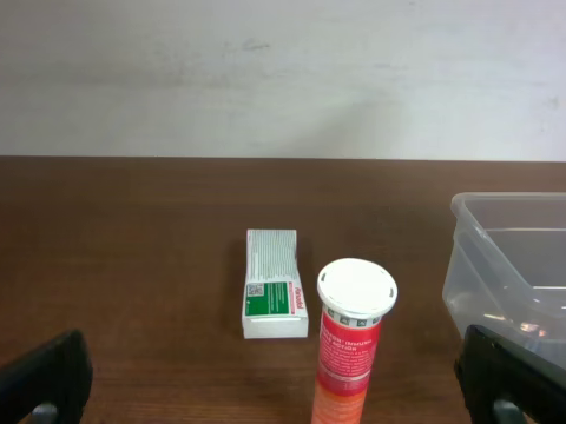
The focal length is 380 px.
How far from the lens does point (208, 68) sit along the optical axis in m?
0.56

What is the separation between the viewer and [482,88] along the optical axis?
572 mm

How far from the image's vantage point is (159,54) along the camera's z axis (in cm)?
54.5

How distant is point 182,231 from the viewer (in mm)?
439

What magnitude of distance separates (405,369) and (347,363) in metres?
0.14

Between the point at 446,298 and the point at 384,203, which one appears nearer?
the point at 446,298

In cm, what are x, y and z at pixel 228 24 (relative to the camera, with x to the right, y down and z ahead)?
(-7.6, -26.0, 52.6)

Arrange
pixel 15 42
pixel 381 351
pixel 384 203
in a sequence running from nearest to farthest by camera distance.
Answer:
pixel 381 351
pixel 384 203
pixel 15 42

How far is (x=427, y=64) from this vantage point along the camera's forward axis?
21.82 inches

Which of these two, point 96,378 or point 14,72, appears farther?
point 14,72

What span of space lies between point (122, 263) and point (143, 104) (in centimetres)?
29.4

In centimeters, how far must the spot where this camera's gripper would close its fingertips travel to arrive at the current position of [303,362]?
21.2

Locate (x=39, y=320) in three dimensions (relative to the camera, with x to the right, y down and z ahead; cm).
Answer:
(-20.7, 9.3, 32.0)

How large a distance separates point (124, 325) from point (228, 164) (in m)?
0.33

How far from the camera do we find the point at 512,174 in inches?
23.09

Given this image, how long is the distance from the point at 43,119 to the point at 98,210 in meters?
0.23

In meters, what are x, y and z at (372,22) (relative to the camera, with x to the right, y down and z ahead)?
(0.123, -0.261, 0.527)

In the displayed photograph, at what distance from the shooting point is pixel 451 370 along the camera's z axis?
0.29 meters

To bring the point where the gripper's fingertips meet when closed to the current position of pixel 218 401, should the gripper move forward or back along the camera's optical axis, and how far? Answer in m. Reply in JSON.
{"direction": "forward", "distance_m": 0.166}

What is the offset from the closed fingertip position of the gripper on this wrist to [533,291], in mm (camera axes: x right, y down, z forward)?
(147, 12, 126)

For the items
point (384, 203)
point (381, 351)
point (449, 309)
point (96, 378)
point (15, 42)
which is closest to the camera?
point (96, 378)

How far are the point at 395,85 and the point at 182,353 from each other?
0.47 m

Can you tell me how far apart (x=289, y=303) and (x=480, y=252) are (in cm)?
14.4

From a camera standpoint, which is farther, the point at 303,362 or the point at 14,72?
the point at 14,72

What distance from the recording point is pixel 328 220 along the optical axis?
0.46 meters

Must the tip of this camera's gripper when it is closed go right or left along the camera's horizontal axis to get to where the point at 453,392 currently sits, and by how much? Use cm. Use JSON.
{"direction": "right", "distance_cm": 12.3}

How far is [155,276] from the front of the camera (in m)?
0.37
